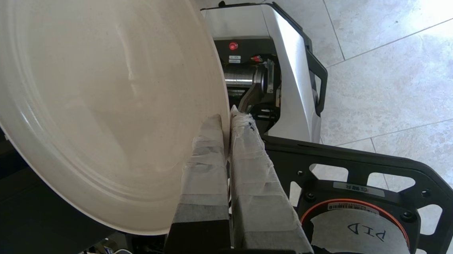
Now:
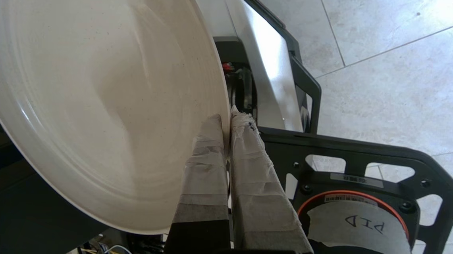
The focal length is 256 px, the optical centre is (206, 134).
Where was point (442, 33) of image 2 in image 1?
[414, 36]
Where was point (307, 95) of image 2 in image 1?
[317, 78]
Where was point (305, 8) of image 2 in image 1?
[315, 17]
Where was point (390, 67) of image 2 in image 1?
[378, 60]
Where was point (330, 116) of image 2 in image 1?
[333, 98]
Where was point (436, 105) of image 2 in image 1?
[412, 89]
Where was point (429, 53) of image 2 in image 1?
[405, 50]
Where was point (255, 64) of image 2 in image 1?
[281, 55]
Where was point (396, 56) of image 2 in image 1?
[382, 52]
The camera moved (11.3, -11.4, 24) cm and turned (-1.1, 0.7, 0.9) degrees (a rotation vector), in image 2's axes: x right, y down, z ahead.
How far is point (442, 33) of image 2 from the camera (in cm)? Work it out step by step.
Same point in image 1: (414, 36)
Lens distortion: small
Without the rotation = (414, 36) rotated by (1.1, -0.7, -0.9) degrees = (409, 28)
Shift in x = 409 − 442 = -33 px
Pixels from centre = 409 − 206 = 203 px
Depth = (focal length × move right − pixels from centre × move ahead) / shift = (256 × 11.3 − 203 × 24) / (-33) = (2892.8 − 4872) / (-33) = -1979.2 / (-33) = 60.0 cm
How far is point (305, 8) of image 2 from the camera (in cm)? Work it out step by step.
Same point in image 1: (315, 17)
Lens distortion: small
Without the rotation = (315, 17) rotated by (1.1, -0.7, -0.9) degrees = (310, 10)
Shift in x = 310 − 305 = 5 px, too small to triangulate
Depth by eye ≈ 67.8 cm
